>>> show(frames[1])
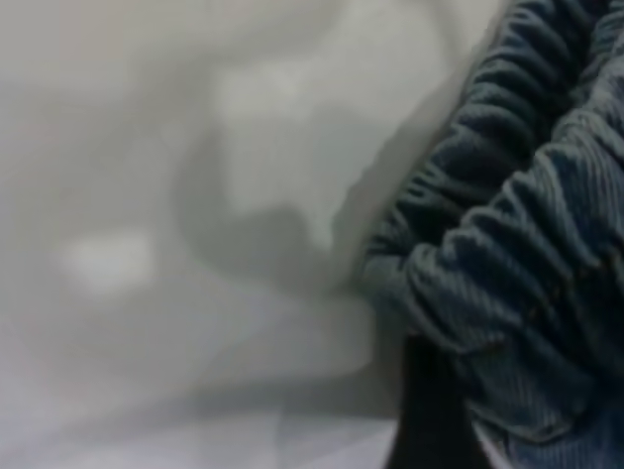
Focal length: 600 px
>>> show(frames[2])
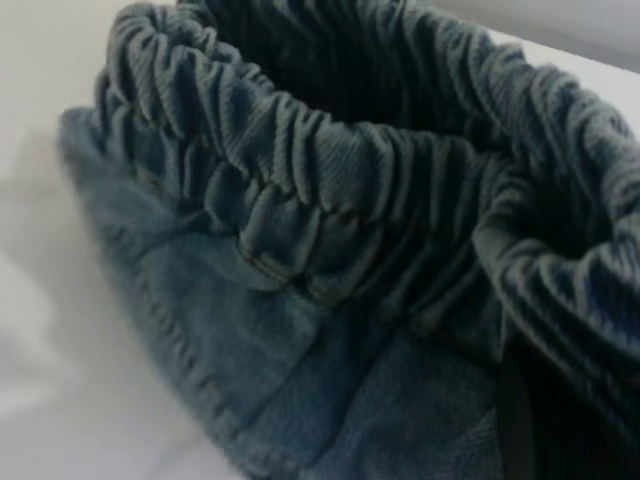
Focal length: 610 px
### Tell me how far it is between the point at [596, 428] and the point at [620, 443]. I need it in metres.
0.004 m

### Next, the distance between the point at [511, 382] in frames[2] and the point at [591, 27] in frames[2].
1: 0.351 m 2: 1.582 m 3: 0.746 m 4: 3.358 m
3

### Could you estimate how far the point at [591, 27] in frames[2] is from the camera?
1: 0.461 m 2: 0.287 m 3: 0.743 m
3

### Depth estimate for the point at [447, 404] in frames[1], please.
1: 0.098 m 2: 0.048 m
1

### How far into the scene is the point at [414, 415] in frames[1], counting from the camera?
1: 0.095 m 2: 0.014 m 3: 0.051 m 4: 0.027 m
1

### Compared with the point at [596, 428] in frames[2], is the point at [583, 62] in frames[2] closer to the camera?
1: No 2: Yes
1

